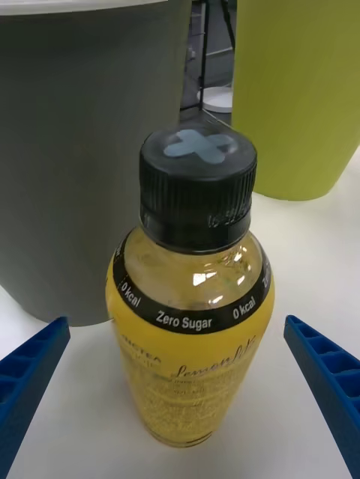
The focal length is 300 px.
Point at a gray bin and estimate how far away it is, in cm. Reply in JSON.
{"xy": [75, 114], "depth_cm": 12.4}
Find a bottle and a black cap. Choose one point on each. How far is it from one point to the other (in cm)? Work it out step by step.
Bottle: pixel (187, 303), depth ≈ 8.5 cm
Black cap: pixel (200, 188), depth ≈ 6.5 cm
Difference in the image plane ≈ 3.0 cm
Depth difference = 8.5 − 6.5 = 2.0 cm
Total distance = √(difference in the image plane² + depth difference²) = √(3.0² + 2.0²) = 3.6 cm
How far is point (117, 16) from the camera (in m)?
0.11
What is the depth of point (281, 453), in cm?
19.9
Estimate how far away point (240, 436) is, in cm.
20.4
